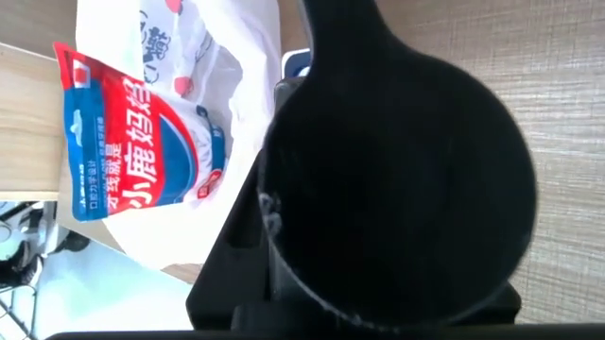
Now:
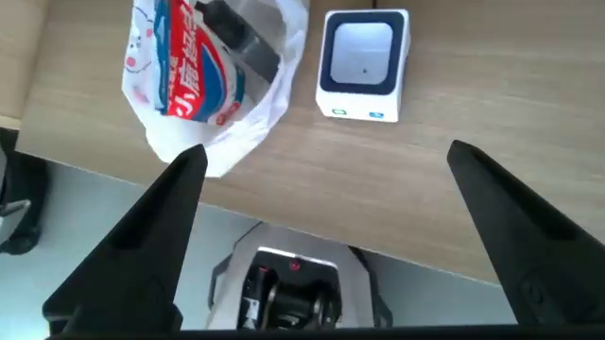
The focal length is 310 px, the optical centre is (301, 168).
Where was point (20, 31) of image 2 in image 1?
[46, 111]
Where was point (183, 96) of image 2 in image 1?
[133, 188]
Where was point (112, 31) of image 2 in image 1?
hidden
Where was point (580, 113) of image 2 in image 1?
out of view
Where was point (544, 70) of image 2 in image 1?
out of view
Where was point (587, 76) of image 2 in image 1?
out of view
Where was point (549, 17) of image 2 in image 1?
out of view
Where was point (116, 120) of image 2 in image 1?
hidden
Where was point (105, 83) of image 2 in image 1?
hidden
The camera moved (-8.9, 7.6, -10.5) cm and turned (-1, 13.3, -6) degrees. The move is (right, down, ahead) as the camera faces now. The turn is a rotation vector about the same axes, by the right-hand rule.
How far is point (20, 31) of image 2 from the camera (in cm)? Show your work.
In image 1: (46, 111)
Lens distortion: small
With the camera's turn undone = (46, 111) rotated by (1, -13.3, 6) degrees = (-97, 51)
Disparity in x = -97 − 20 = -117 px
Pixels from centre = -97 − 301 = -398 px
Depth = (focal length × move right − pixels from centre × move ahead) / disparity = (310 × (-8.9) − (-398) × (-10.5)) / (-117) = (-2759 − 4179) / (-117) = -6938 / (-117) = 59.3 cm
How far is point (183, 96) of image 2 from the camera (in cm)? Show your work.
In image 1: (133, 188)
Lens distortion: small
With the camera's turn undone = (133, 188) rotated by (1, -13.3, 6) degrees = (23, 161)
Disparity in x = 23 − 183 = -160 px
Pixels from centre = 23 − 301 = -278 px
Depth = (focal length × move right − pixels from centre × move ahead) / disparity = (310 × (-8.9) − (-278) × (-10.5)) / (-160) = (-2759 − 2919) / (-160) = -5678 / (-160) = 35.5 cm
